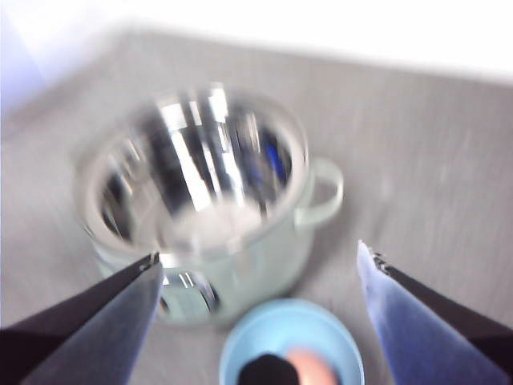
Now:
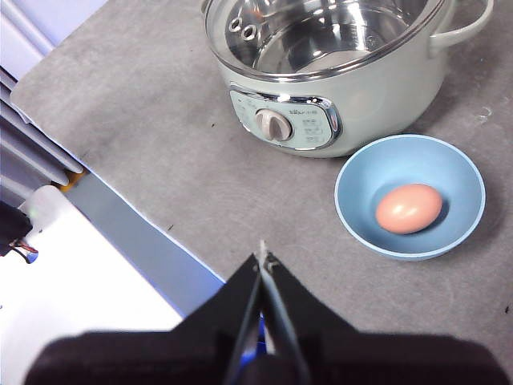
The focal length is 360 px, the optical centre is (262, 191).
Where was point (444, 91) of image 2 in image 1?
[318, 243]
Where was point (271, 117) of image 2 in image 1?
hidden
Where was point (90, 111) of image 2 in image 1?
out of view
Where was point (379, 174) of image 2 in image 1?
[264, 340]
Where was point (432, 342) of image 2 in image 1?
on the gripper
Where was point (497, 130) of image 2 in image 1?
hidden
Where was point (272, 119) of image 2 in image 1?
hidden
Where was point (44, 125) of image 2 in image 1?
out of view
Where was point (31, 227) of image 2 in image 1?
out of view
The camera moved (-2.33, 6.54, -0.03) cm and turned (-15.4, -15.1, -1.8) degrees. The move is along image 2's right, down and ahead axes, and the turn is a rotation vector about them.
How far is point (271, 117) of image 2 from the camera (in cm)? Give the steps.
Same point in image 1: hidden, so can't triangulate
Depth by eye ≈ 33.0 cm
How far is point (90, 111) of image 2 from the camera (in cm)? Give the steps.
Same point in image 1: out of view, so can't triangulate
Depth by eye ≈ 60.2 cm
